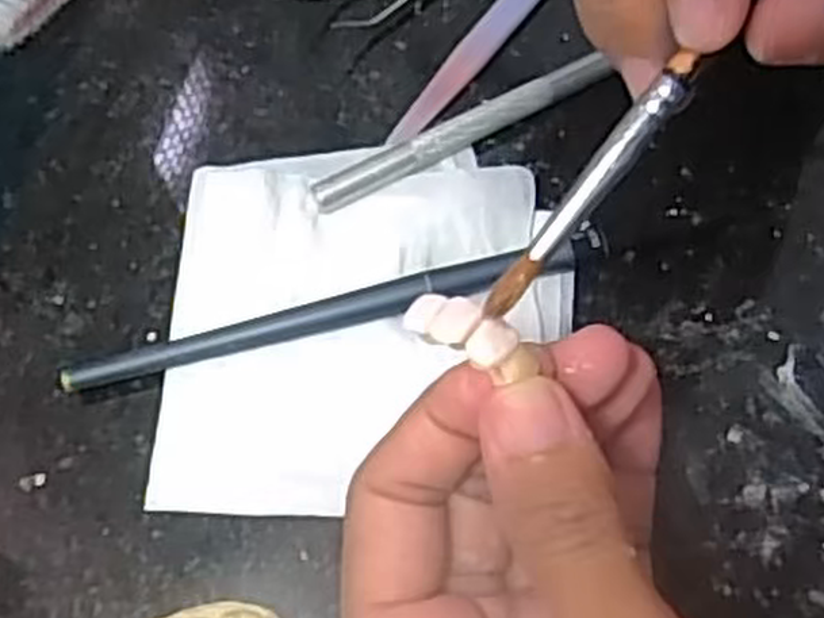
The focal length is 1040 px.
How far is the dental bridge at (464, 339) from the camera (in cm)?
18.7
